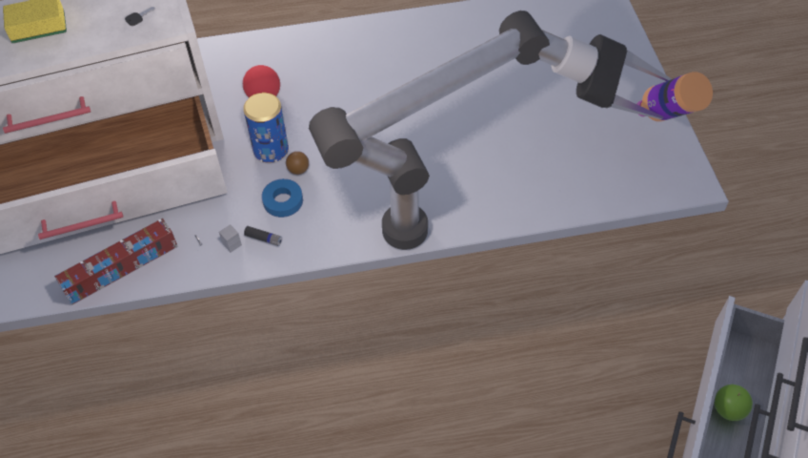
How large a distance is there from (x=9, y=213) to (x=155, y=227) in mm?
230

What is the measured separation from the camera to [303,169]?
162.8cm

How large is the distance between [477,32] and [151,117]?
672 mm

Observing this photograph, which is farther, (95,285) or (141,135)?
(141,135)

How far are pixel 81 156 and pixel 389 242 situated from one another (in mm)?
595

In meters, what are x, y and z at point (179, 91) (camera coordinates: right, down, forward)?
(-0.384, -0.236, 1.558)

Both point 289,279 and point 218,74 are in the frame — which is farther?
point 218,74

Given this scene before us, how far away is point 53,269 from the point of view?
1542 millimetres

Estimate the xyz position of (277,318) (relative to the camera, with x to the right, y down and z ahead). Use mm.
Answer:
(-302, 213, 2177)

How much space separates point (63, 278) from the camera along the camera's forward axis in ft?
4.85

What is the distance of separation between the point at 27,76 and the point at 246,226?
16.60 inches

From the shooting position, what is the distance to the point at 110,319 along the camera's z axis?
218.2 cm

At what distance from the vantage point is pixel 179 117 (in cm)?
168.7

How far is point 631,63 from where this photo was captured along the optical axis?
155.2 centimetres

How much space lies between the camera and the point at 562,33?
1.85 meters

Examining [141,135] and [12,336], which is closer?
[141,135]

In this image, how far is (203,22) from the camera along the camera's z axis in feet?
9.09

